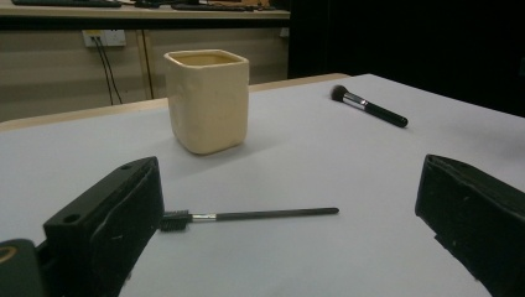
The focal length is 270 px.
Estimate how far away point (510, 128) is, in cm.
46.2
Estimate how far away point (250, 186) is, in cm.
28.4
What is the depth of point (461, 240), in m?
0.071
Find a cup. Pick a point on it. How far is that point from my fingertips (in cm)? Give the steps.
Where the fingertips would meet: at (285, 166), depth: about 11.4 cm
Cup: at (207, 72), depth: about 27.5 cm
Forward = object depth - fingertip depth = 27.5 - 11.4 = 16.1 cm
Right of the fingertips: about -6.7 cm
Down from the fingertips: about -8.6 cm
Total distance = sqrt(forward^2 + right^2 + down^2) = sqrt(16.1^2 + (-6.7)^2 + (-8.6)^2) = 19.4 cm
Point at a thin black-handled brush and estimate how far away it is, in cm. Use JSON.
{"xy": [176, 219], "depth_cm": 22.8}
